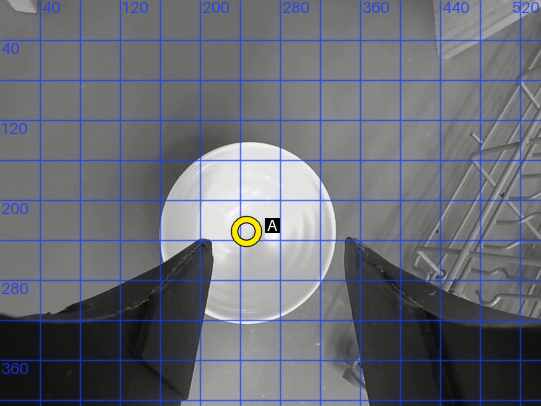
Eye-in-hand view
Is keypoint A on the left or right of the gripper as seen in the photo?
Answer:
left
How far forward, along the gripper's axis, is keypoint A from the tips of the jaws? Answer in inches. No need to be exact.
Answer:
3 inches
